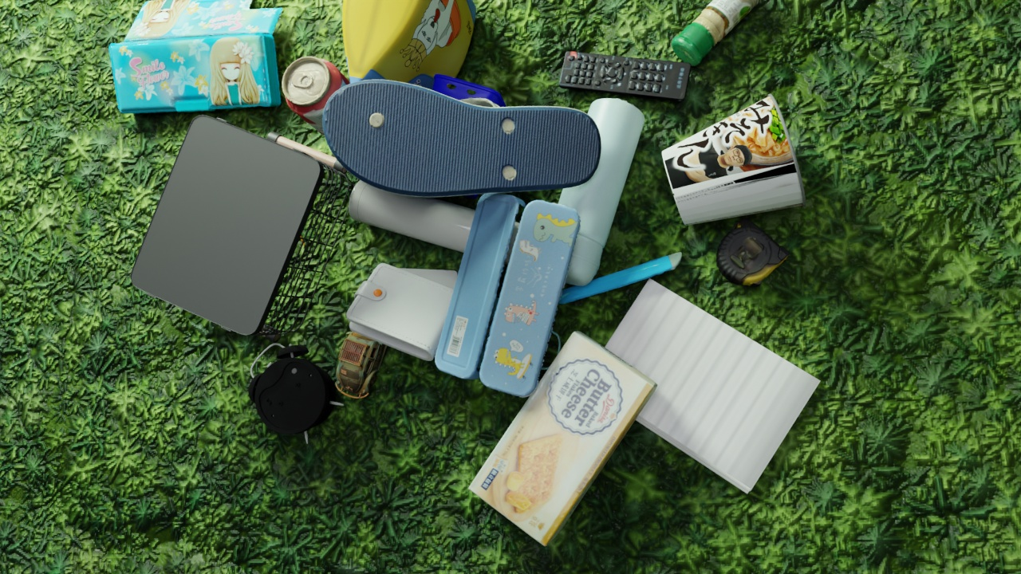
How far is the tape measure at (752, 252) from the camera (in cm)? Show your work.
Edge pixels: (724, 237), (769, 275)
Physical size across the line of sight ≈ 6.4 cm
Apparent size = √((769 − 724)² + (275 − 237)²) = 59 px
Focal length ≈ 730 px
Depth = focal length × physical size ÷ apparent size = 730 × 6.4 ÷ 59 = 79.2 cm
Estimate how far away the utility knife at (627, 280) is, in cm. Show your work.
Edge pixels: (559, 299), (681, 259)
Physical size across the line of sight ≈ 14.5 cm
Apparent size = √((681 − 559)² + (299 − 259)²) = 128 px
Depth = focal length × physical size ÷ apparent size = 730 × 14.5 ÷ 128 = 82.7 cm
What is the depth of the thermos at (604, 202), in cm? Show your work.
Edge pixels: (624, 100), (567, 283)
Physical size across the line of sight ≈ 21.8 cm
Apparent size = √((624 − 567)² + (283 − 100)²) = 192 px
Depth = focal length × physical size ÷ apparent size = 730 × 21.8 ÷ 192 = 82.9 cm
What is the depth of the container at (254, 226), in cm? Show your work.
Edge pixels: (282, 145), (209, 321)
Physical size across the line of sight ≈ 22.2 cm
Apparent size = √((282 − 209)² + (321 − 145)²) = 191 px
Depth = focal length × physical size ÷ apparent size = 730 × 22.2 ÷ 191 = 84.8 cm
